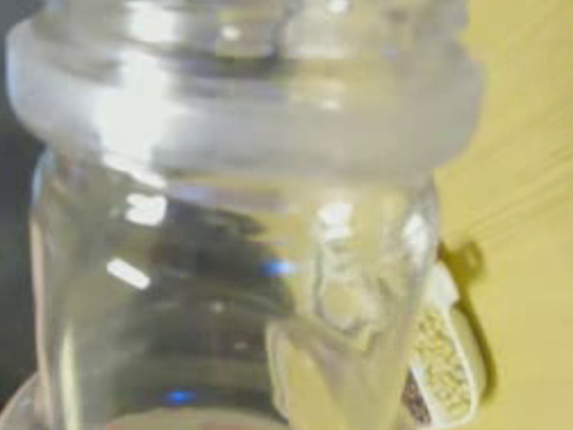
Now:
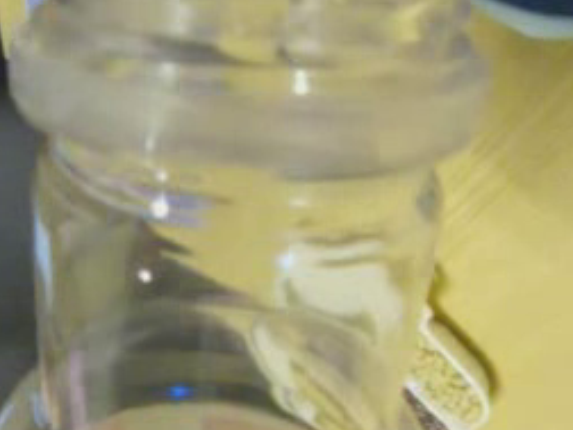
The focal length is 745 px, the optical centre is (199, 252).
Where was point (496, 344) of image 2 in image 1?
[506, 350]
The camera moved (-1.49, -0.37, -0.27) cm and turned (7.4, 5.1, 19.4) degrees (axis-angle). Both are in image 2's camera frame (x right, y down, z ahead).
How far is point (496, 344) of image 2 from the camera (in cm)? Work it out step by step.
Same point in image 1: (506, 350)
Lens distortion: too large to triangulate
Depth by eye ~ 39.4 cm
